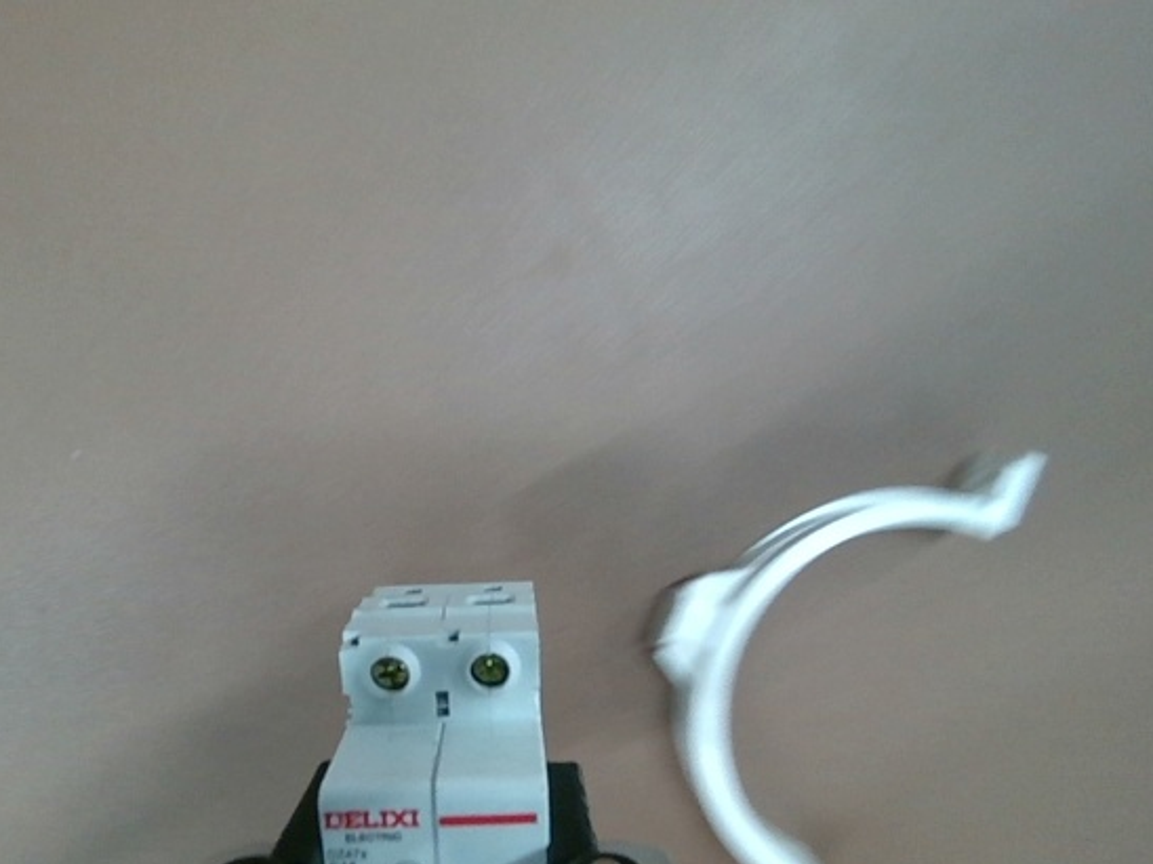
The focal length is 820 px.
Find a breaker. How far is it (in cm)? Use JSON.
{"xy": [440, 808], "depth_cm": 12.6}
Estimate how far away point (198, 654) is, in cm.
23.8
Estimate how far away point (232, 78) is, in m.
0.215
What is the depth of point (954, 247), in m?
0.225
